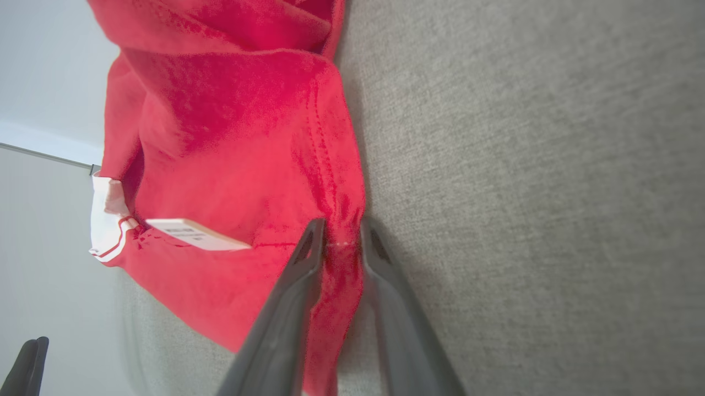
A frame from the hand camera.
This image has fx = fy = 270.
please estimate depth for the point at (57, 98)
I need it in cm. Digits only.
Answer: 67
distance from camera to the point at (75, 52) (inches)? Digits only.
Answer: 22
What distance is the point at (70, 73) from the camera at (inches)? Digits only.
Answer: 24
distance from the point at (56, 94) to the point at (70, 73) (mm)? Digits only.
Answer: 116
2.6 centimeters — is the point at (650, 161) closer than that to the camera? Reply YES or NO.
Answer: NO
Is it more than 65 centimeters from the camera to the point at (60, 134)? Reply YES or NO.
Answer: YES
